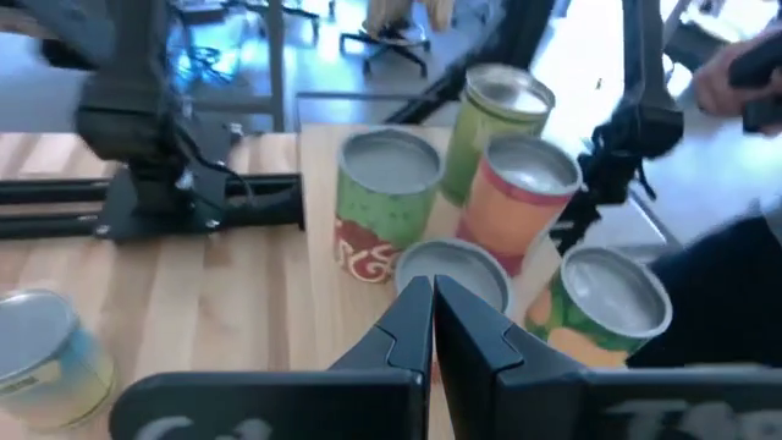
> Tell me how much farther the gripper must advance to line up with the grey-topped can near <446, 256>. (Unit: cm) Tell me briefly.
Looks like 10.1 cm.
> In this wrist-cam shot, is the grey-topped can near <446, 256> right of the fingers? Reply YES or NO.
YES
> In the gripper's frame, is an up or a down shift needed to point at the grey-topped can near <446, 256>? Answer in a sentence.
It's down.
